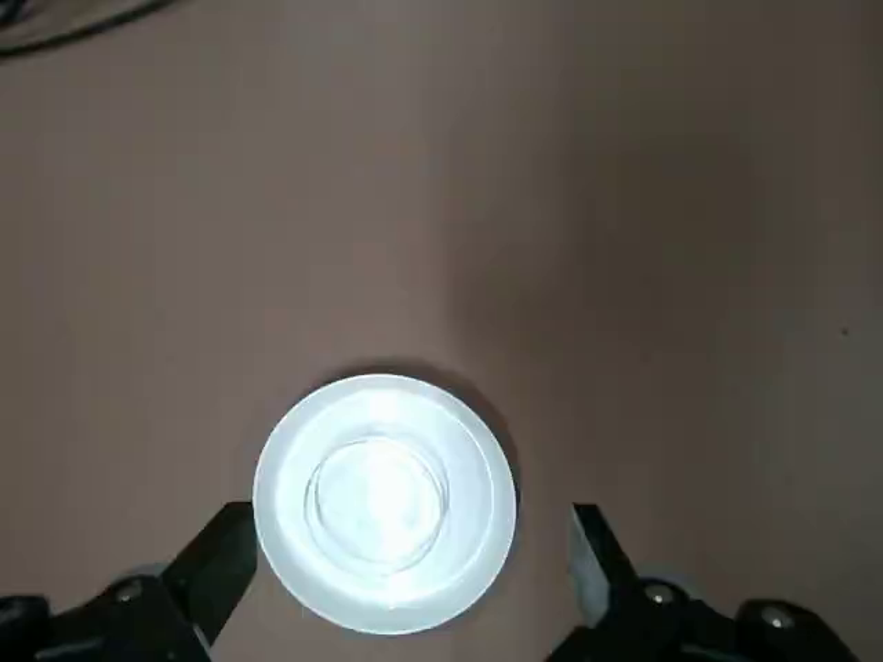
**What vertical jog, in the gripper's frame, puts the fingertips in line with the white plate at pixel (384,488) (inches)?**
You'd move 3.4 inches down.

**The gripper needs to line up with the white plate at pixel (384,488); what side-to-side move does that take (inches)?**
I'd say 1.5 inches left.

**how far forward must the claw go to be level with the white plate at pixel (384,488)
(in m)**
0.223 meters in the pointing direction.

